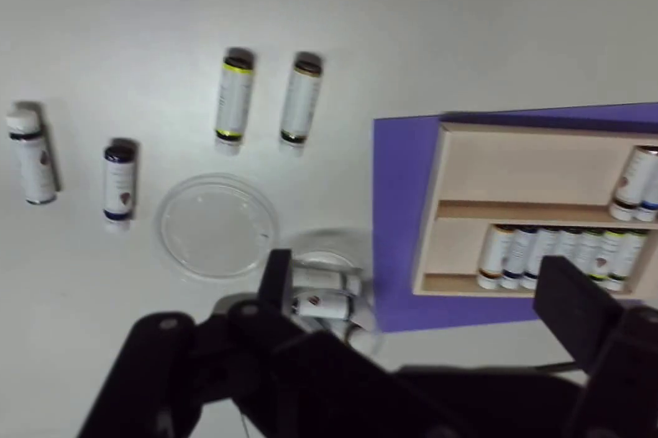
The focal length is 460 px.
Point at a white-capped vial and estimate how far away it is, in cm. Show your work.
Position in the image: (35, 163)
Edges: (21, 109), (44, 204)
Apparent size = sqrt((44 - 21)^2 + (204 - 109)^2) = 98 px
Real size: about 8.0 cm
Distance = focal length * real size / apparent size = 460 * 8.0 / 98 = 37.6 cm
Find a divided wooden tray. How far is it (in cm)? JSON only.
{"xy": [533, 169], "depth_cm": 44.7}
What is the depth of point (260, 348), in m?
0.101
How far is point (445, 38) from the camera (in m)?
0.382
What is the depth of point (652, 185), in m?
0.448
